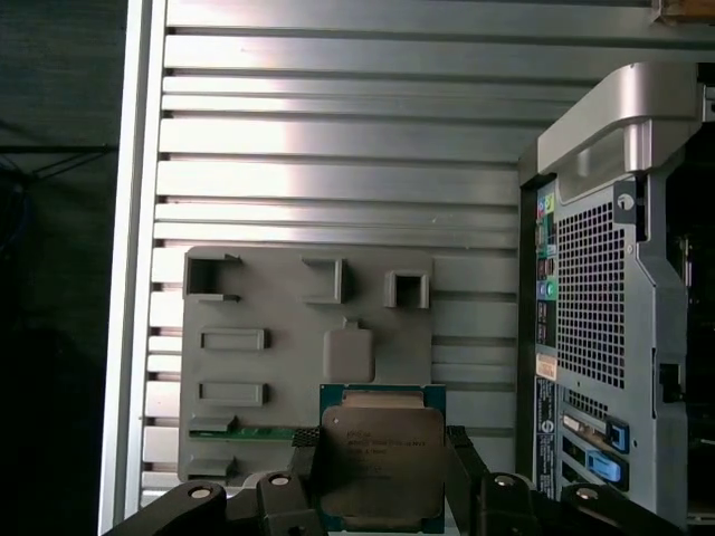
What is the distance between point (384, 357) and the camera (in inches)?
15.22

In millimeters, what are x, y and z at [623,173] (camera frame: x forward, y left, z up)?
(253, -155, 57)

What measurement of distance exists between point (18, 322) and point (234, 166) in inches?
47.14

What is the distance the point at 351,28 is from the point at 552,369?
13.64 inches

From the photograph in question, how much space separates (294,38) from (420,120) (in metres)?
0.140

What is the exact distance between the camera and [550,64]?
0.405 metres

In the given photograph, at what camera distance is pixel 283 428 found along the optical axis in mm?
377

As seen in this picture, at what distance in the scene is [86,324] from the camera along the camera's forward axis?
123.5 cm

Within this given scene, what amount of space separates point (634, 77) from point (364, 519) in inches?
9.91

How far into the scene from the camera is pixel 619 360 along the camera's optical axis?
9.97 inches

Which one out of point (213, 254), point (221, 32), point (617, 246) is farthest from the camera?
point (221, 32)

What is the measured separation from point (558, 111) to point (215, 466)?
0.433 meters

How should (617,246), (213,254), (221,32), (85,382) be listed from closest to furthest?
(617,246), (213,254), (221,32), (85,382)

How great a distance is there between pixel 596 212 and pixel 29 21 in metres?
1.676

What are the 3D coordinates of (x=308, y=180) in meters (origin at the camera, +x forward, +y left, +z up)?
(0.402, 0.042, 0.083)

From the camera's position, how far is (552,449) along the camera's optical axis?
370mm

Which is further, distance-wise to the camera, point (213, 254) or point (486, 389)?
point (486, 389)

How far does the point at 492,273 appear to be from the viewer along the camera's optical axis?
1.299ft

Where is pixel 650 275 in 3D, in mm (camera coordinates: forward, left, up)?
(229, -154, -1)

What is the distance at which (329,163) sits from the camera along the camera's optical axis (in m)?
0.403

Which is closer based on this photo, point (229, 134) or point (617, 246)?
point (617, 246)

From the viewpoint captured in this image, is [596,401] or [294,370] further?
[294,370]

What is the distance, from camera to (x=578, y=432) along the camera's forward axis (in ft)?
1.093
